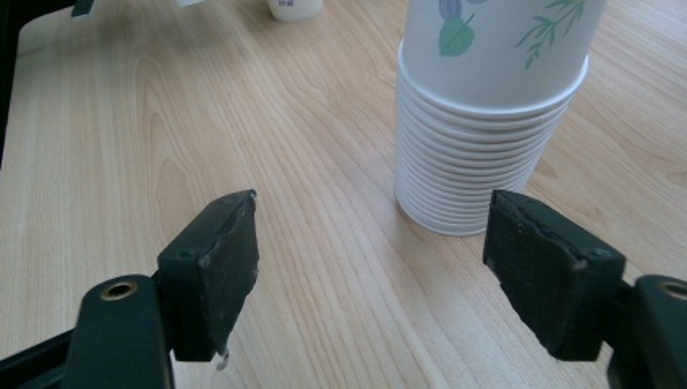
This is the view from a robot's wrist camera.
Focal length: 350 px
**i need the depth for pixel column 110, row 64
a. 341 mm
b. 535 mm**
a

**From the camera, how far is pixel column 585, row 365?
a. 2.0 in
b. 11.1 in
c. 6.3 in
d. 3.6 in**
c

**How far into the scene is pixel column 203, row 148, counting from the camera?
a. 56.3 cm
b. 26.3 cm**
b

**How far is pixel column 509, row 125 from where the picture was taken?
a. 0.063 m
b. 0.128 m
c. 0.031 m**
b

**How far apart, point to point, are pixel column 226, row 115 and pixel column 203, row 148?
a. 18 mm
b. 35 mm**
b

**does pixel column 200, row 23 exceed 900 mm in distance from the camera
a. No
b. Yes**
a

